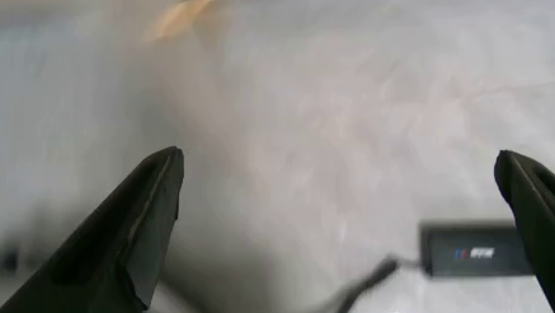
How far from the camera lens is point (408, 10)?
0.903 meters

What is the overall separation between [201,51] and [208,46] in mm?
19

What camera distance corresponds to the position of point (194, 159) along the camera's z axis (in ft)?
2.812

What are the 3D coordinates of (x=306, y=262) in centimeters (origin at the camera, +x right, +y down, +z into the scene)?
(5.8, 21.0, 81.8)

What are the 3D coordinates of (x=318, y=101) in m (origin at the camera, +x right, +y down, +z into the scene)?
(0.086, -0.116, 0.881)

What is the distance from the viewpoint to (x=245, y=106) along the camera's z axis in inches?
34.73

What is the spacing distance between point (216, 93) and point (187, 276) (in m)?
0.374

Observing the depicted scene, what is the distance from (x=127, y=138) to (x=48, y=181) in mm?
172

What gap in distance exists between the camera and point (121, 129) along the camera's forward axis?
0.877 meters

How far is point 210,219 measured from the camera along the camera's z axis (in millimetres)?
837

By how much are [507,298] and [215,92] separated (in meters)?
0.730

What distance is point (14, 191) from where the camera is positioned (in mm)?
855

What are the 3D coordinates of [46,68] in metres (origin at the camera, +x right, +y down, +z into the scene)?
(-0.474, -0.181, 0.902)

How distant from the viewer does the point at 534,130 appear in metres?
0.856

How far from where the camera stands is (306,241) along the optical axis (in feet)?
2.711

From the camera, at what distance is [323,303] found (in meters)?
0.802

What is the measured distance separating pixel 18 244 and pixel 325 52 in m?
0.720

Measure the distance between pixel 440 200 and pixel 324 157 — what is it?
0.256 m
